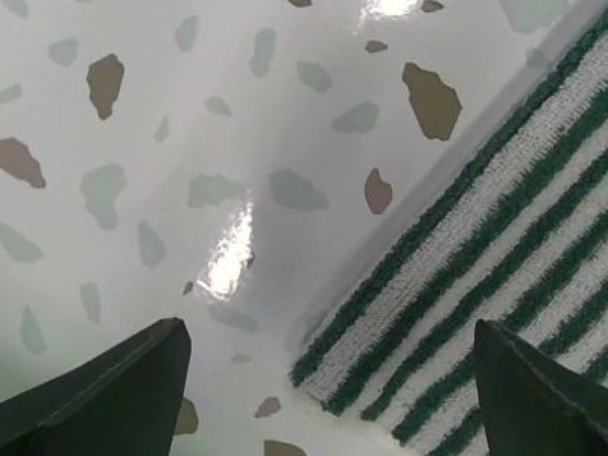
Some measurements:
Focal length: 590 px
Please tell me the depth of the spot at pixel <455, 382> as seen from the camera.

about 20.1 centimetres

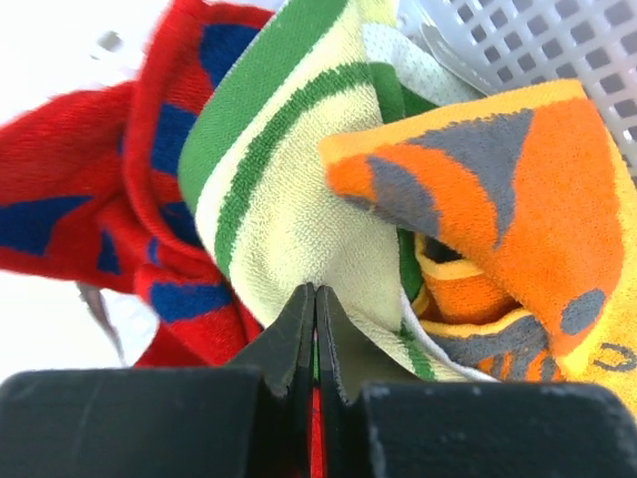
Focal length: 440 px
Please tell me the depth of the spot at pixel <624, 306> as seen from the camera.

about 15.8 centimetres

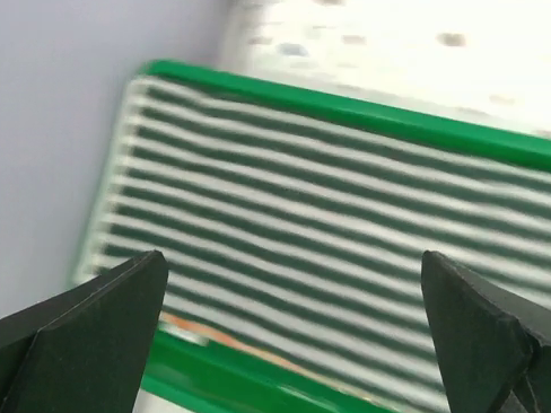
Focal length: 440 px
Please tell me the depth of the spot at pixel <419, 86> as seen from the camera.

about 35.6 centimetres

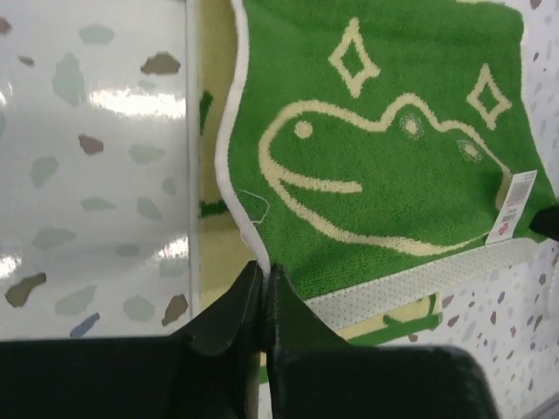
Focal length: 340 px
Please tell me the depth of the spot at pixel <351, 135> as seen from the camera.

about 20.3 centimetres

